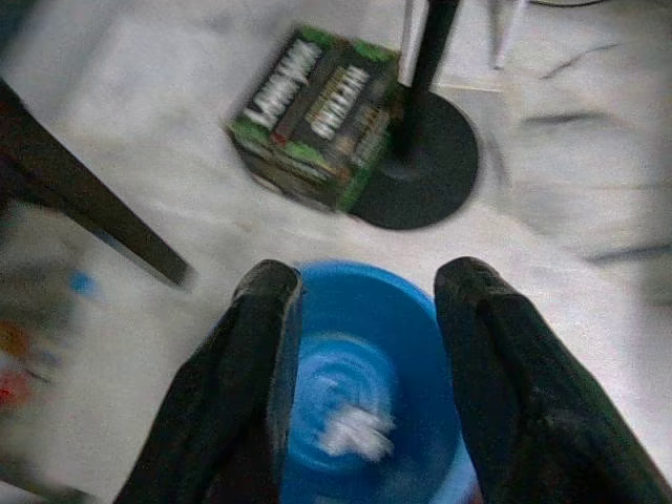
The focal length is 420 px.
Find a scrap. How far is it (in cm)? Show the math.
Location: (353, 428)
Edges: (325, 428), (387, 438)
Apparent size = sqrt((387 - 325)**2 + (438 - 428)**2) = 63 px
Physical size ~ 9.0 cm
Depth = focal length * physical size / apparent size = 420 * 9.0 / 63 = 60.0 cm
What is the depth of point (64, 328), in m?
0.647
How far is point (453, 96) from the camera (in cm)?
80.7
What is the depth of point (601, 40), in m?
0.859
